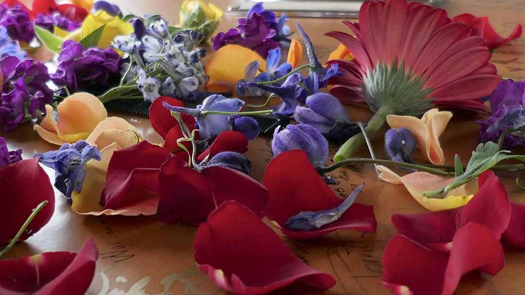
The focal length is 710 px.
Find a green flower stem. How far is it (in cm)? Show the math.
Location: (383, 162)
Endpoints: (316, 169), (452, 173)
Apparent size = sqrt((452 - 316)**2 + (173 - 169)**2) = 136 px
Physical size ~ 6.5 cm
Depth = focal length * physical size / apparent size = 710 * 6.5 / 136 = 33.9 cm
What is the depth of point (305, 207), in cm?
31.1
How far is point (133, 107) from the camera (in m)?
0.476
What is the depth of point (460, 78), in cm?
37.9
